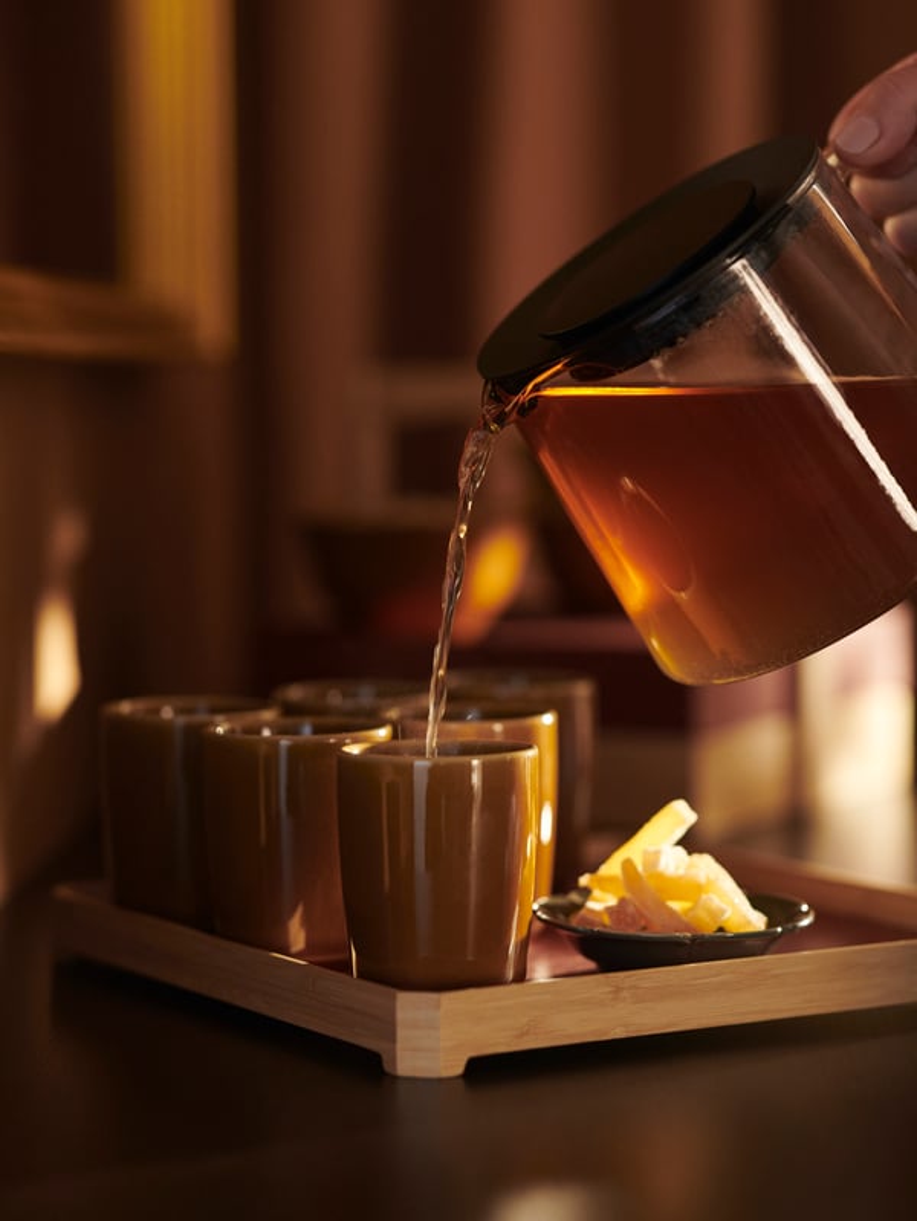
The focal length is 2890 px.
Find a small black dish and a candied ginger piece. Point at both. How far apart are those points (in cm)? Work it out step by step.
Small black dish: at (668, 942), depth: about 96.2 cm
Candied ginger piece: at (650, 836), depth: about 103.1 cm
Offset in the image plane: about 3.0 cm
Depth offset = 103.1 - 96.2 = 6.9 cm
Total distance = sqrt(offset in the image plane^2 + depth offset^2) = sqrt(3.0^2 + 6.9^2) = 7.5 cm
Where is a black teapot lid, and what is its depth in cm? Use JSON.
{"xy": [650, 268], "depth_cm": 92.5}
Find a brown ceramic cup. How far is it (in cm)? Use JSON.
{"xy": [439, 861], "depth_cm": 91.8}
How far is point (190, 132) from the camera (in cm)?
152.4
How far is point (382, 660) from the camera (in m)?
1.509
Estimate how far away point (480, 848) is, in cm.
92.1
